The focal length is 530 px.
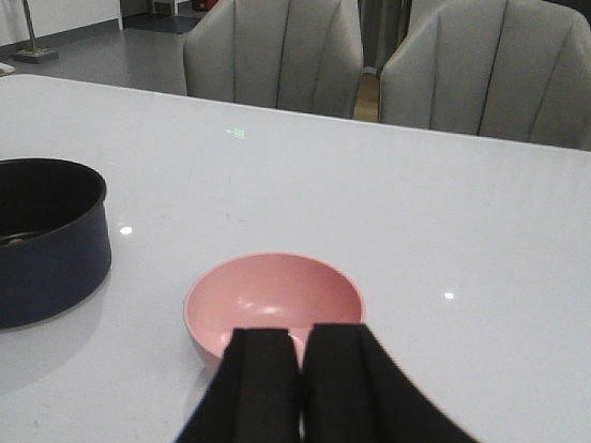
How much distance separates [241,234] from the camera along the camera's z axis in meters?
0.58

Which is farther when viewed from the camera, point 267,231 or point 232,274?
point 267,231

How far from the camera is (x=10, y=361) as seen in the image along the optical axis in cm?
41.2

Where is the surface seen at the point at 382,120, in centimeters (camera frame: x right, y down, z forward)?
(20.8, -24.2, 126.4)

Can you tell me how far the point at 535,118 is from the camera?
1.20 m

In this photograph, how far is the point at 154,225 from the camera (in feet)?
1.95

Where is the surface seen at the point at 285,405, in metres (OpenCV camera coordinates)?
(-0.002, 0.033, 0.094)

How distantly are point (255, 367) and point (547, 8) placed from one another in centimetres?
133.6

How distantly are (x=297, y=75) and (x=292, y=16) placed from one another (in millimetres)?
150

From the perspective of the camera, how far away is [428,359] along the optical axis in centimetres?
43.1

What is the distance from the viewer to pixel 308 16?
1362mm

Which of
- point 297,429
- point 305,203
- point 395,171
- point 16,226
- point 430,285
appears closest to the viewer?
point 297,429

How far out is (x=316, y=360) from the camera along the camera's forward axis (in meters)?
0.11

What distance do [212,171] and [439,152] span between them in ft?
1.14

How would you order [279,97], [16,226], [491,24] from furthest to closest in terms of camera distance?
[279,97] > [491,24] > [16,226]

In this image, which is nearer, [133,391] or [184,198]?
[133,391]

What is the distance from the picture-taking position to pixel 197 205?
0.64 m

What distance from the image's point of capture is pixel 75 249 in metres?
0.44

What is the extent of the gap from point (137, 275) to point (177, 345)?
0.11 m

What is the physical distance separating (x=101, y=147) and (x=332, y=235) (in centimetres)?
40.4

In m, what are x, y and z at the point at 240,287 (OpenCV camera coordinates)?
(-0.046, 0.055, 0.442)

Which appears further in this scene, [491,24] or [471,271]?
[491,24]

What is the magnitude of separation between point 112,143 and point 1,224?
0.906ft
